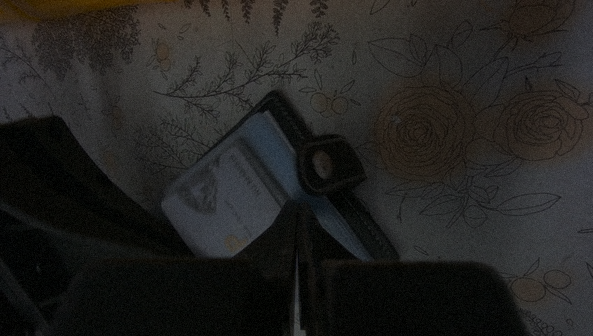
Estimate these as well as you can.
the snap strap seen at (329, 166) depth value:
13.7 cm
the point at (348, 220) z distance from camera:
14.4 cm
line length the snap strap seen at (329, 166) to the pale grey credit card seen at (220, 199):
6.2 cm
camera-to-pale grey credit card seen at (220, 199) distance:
16.0 cm
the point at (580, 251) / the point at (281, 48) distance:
15.1 cm
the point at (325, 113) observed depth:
14.5 cm
